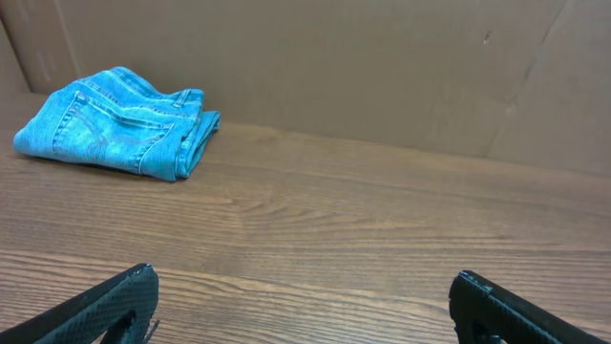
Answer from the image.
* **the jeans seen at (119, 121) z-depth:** 425 mm
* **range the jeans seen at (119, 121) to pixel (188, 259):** 242 mm
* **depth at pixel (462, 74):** 541 mm
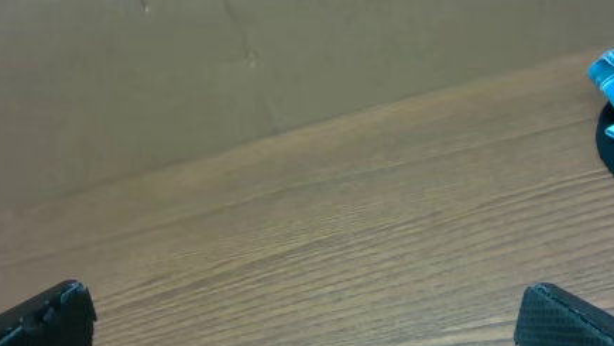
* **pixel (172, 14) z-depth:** 559 mm
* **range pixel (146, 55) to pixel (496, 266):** 482 mm
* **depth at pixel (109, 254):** 510 mm
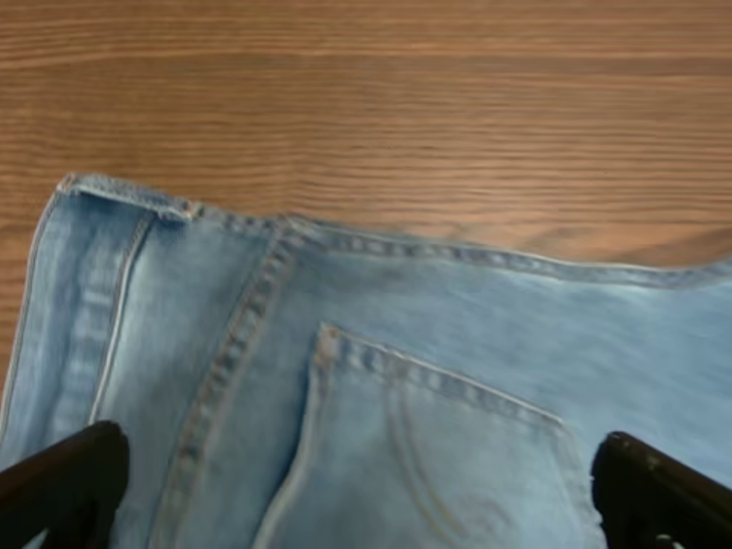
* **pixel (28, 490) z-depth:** 68 mm
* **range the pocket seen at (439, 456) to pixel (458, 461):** 9 mm
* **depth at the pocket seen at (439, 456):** 223 mm
